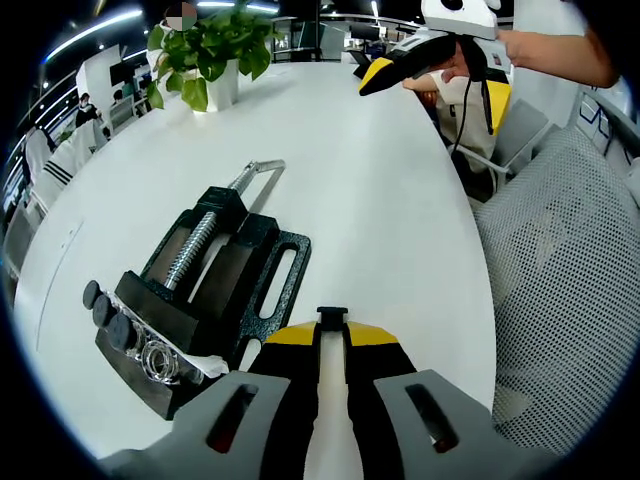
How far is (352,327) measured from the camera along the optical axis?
0.350 ft

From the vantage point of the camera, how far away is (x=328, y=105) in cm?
39.9

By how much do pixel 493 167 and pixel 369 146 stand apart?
792 millimetres

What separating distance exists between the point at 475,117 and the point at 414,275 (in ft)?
2.947

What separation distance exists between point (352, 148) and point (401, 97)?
41.8cm

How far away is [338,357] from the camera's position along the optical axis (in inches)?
4.43

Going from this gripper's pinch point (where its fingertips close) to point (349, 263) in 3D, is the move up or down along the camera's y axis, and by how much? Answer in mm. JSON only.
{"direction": "up", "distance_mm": 36}

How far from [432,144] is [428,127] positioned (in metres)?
0.090

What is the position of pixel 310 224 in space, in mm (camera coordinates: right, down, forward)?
(-15, -7, 179)

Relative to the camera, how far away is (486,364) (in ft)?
0.325

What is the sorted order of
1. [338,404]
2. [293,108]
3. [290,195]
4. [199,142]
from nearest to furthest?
[338,404]
[290,195]
[199,142]
[293,108]

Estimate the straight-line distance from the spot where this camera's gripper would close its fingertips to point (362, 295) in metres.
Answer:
0.035

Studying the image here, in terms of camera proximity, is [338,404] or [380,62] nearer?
[338,404]

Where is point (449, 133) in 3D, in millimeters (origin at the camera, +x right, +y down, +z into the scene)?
(561, -460, 789)

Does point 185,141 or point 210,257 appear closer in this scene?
point 210,257

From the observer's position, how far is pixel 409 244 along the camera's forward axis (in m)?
0.168

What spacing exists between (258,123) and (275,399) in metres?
0.391

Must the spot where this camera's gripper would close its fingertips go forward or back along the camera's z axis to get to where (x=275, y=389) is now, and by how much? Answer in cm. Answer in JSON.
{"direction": "back", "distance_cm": 6.4}

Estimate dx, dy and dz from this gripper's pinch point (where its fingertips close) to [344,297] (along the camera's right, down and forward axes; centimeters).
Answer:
(0.7, -1.5, 2.3)

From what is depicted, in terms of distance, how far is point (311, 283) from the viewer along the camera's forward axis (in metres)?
0.145

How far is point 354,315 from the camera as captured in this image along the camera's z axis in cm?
13.1

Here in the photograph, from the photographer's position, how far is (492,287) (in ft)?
0.510

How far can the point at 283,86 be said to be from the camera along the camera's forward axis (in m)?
0.552

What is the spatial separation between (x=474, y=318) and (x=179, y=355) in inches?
7.42

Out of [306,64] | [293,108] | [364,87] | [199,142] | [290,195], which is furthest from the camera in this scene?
[306,64]

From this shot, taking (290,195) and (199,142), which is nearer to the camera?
(290,195)

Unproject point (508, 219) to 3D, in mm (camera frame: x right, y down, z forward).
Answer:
(183, -14, 158)
